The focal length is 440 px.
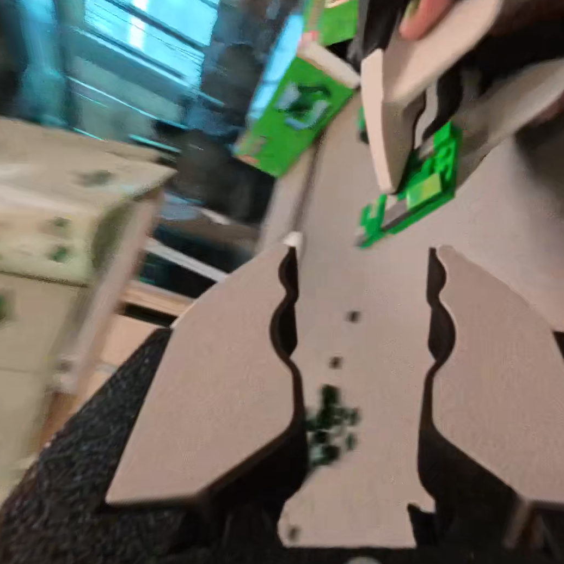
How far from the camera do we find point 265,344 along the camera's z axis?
91mm

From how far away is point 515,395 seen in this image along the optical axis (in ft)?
0.236

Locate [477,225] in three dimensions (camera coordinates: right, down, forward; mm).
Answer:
(98, -28, 201)

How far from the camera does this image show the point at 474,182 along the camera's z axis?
0.709 feet

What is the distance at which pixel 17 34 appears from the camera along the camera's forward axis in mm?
5076

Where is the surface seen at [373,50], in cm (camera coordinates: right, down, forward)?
(3.7, -8.9, 16.4)

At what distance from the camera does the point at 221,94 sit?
12.504 feet

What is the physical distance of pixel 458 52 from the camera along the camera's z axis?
13.3 cm

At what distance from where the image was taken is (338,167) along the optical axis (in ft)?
1.470

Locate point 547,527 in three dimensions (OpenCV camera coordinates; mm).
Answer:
(36, 33, 54)

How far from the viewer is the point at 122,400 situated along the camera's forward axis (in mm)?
83

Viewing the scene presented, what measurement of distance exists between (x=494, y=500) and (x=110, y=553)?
0.052 metres

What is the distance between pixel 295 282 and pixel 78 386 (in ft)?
1.134

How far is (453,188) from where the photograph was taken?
0.439 ft
